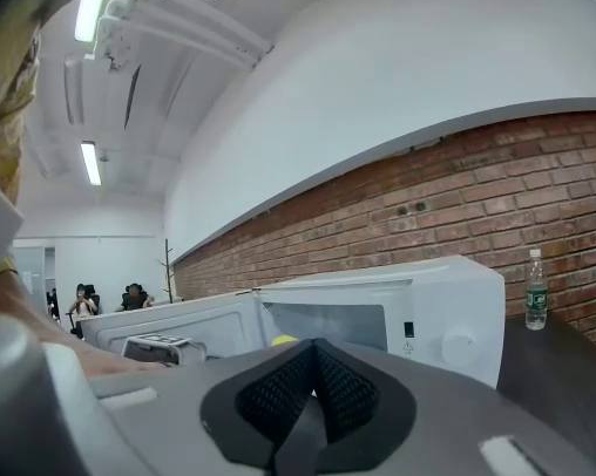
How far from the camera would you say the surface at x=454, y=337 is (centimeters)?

About 11.6 centimeters

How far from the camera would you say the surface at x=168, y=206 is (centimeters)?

About 328.9 centimeters

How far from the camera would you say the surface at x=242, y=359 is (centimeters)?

About 7.6 centimeters

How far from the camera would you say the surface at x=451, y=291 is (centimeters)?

About 13.0 centimeters

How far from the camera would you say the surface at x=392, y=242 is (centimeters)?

About 64.0 centimeters

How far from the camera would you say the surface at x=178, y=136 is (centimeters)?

About 232.1 centimeters

